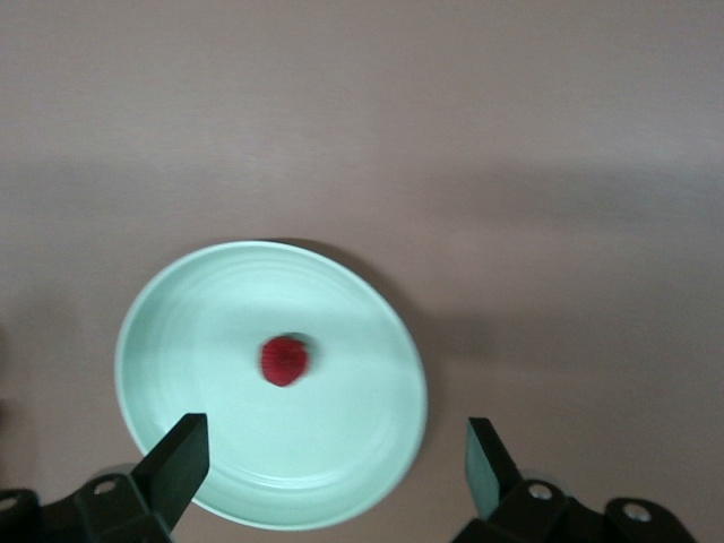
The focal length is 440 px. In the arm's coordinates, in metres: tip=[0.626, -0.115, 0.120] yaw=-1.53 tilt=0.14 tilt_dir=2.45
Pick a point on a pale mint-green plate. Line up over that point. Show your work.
Pale mint-green plate: pixel (310, 451)
Going straight down, the gripper lands at: (366, 338)
Gap right in the picture ≈ -0.041 m
Gap up in the picture ≈ -0.084 m
Picture right, in the arm's axes = (cos(yaw), sin(yaw)) = (cos(-1.53), sin(-1.53)) = (0.041, -0.999)
Picture up, in the arm's axes = (-sin(yaw), cos(yaw)) = (0.999, 0.041)
Move = gap right * picture right + gap up * picture up = -0.041 * (0.041, -0.999) + (-0.084) * (0.999, 0.041) = (-0.086, 0.038) m
New position = tip + move = (0.626, -0.115) + (-0.086, 0.038) = (0.540, -0.077) m
Length of the move = sqrt((-0.086)^2 + 0.038^2) = 0.094 m
Lined up before moving (within 0.02 m)? 0.094 >= 0.02, so no
